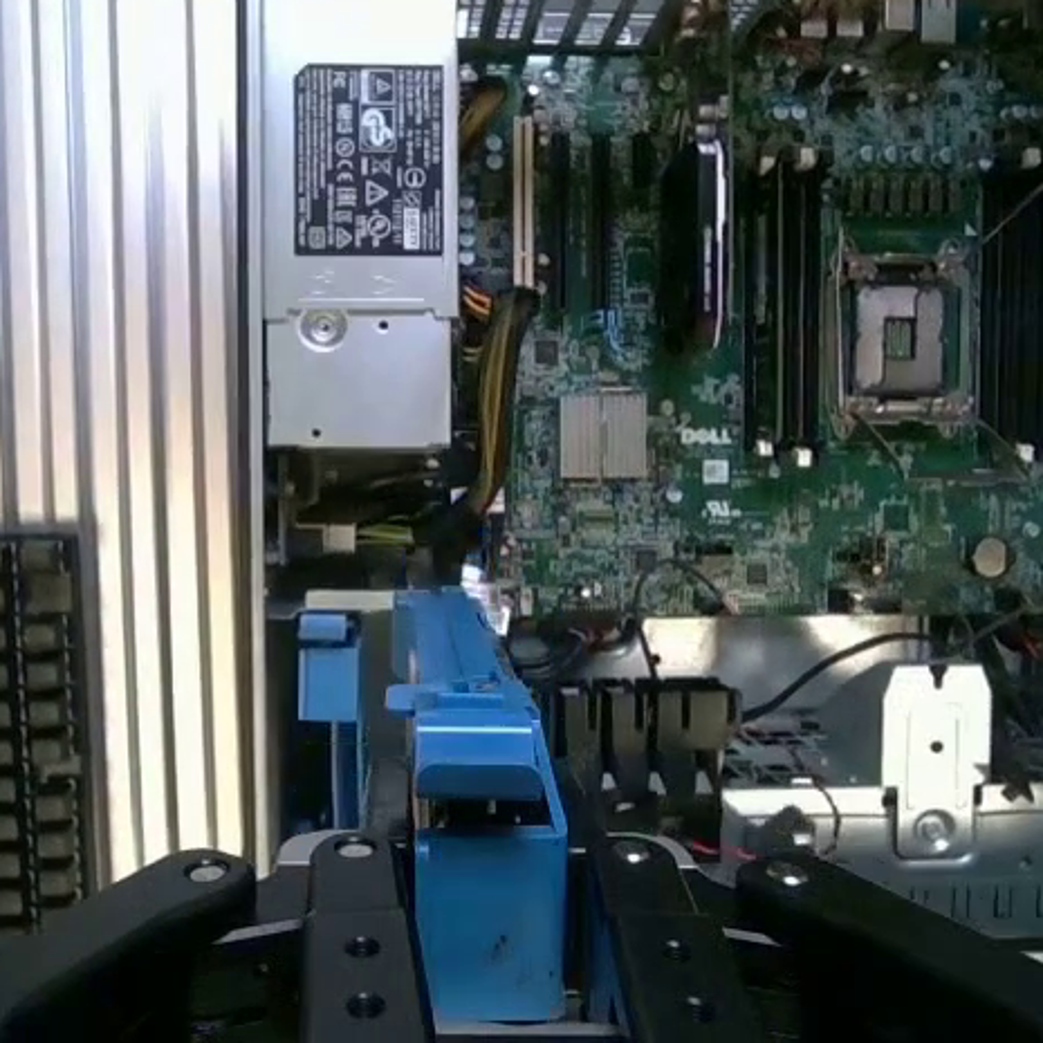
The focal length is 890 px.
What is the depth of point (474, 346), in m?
0.422
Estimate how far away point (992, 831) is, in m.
0.384
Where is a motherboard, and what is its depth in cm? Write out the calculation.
Position in the image: (792, 380)
Edge pixels: (772, 34), (772, 613)
Size in the image = 613 - 34 = 579 px
True size ≈ 29.4 cm
Distance = focal length × true size / size in the image = 890 × 29.4 / 579 = 45.2 cm
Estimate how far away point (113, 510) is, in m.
0.473
